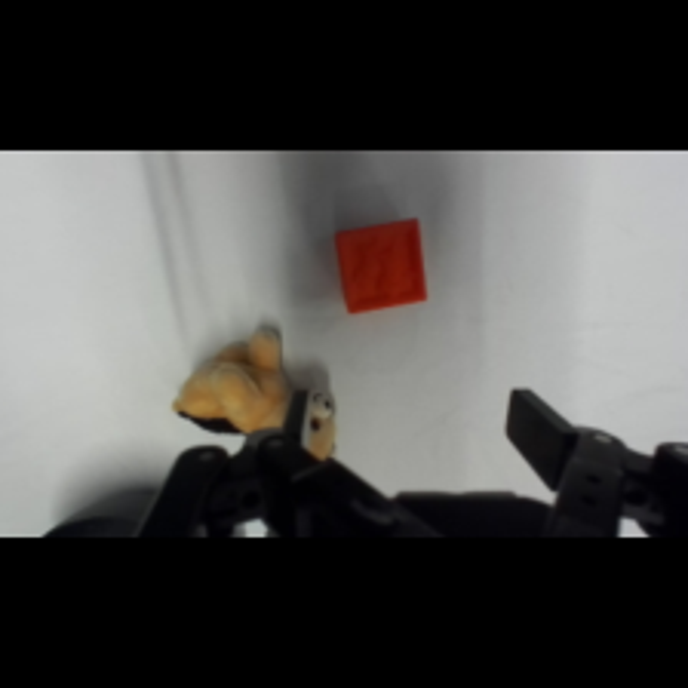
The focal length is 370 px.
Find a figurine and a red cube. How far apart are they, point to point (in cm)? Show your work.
Figurine: pixel (238, 385), depth ≈ 24.7 cm
Red cube: pixel (382, 265), depth ≈ 24.9 cm
Difference across the image ≈ 12.5 cm
Depth difference = 24.9 - 24.7 = 0.2 cm
Distance = √(difference across the image² + depth difference²) = √(12.5² + 0.2²) = 12.5 cm
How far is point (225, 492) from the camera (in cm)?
9.6
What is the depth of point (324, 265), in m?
0.29
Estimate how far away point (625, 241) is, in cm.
29.8
